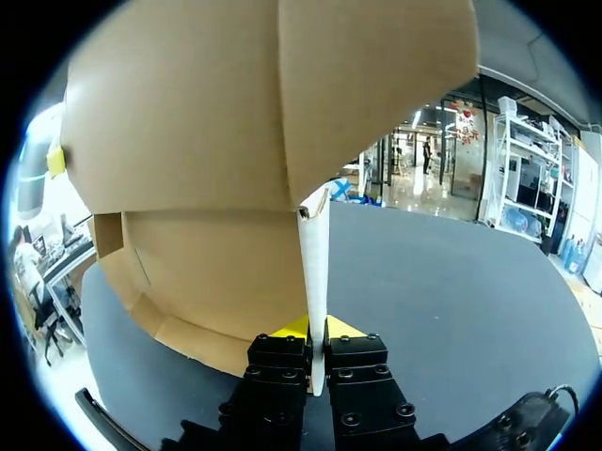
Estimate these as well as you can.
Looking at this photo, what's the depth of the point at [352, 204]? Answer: 23.3 inches
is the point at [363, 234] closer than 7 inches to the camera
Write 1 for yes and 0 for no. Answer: 0
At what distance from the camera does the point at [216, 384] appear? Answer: 4.9 inches
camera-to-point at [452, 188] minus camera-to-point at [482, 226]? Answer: 130.7 inches
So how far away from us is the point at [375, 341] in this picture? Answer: 3.1 inches
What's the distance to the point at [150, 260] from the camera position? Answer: 4.8 inches
